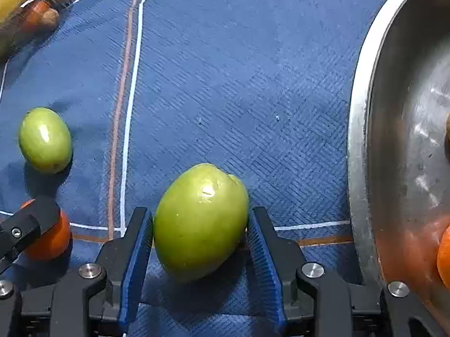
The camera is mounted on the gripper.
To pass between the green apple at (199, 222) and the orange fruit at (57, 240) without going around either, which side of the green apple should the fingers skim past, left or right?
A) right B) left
B)
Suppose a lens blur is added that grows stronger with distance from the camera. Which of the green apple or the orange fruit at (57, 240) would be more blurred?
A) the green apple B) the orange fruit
B)
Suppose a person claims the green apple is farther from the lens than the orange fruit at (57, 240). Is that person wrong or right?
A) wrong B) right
A)
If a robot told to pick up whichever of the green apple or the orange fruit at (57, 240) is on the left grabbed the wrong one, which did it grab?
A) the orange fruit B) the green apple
B)
